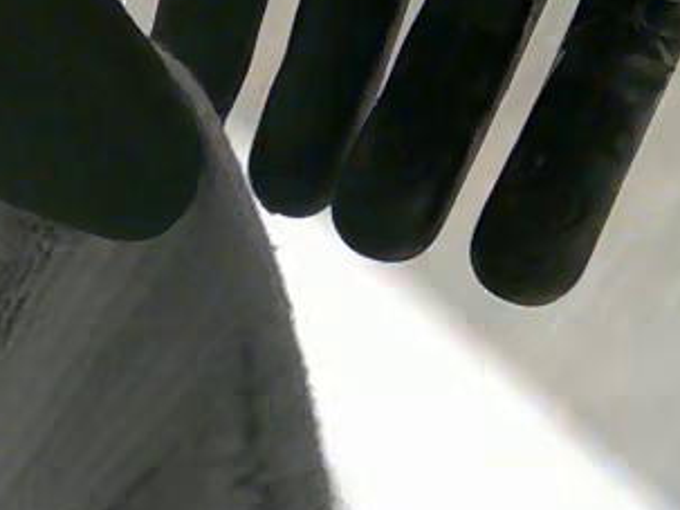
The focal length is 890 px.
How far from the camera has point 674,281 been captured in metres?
0.600

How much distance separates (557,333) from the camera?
24.98 inches

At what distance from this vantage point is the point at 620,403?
0.623 m

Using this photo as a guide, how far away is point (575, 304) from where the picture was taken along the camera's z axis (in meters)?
0.629

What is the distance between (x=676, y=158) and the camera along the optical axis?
590 mm

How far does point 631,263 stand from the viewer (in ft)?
2.002
